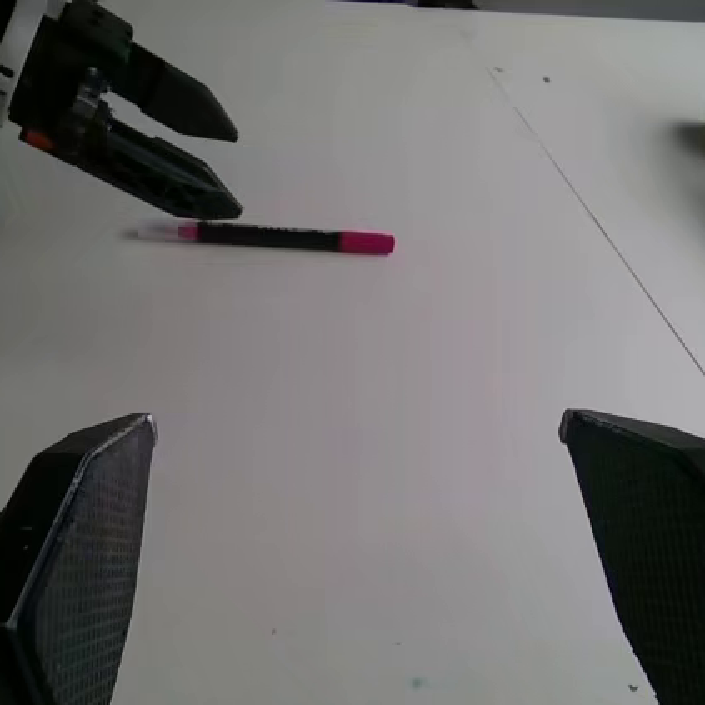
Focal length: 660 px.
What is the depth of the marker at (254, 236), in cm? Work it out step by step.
Actual size ≈ 12.3 cm
Opposite edges: (178, 232), (393, 244)
Apparent size = √((393 - 178)² + (244 - 232)²) = 215 px
Distance from the camera = focal length × actual size / apparent size = 660 × 12.3 / 215 = 37.8 cm
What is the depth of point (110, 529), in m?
0.080
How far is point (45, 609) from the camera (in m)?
0.062
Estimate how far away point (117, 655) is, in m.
0.081
